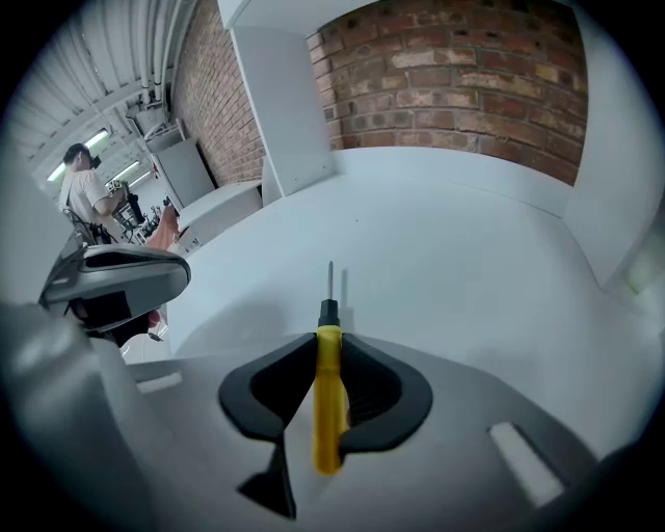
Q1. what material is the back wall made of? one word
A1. Brick

Q2. Where along the depth axis is the point at (234, 276), counting from the camera, in cm?
A2. 21.7 centimetres.

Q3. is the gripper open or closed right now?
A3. It's closed around the handle of a yellow screwdriver.

Q4. Find which of the point at (247, 232) and the broad white curved counter near (457, 229) lies farther from the camera.
A4. The point at (247, 232).

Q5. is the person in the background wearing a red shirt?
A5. No, the person's shirt is white or a light colour.

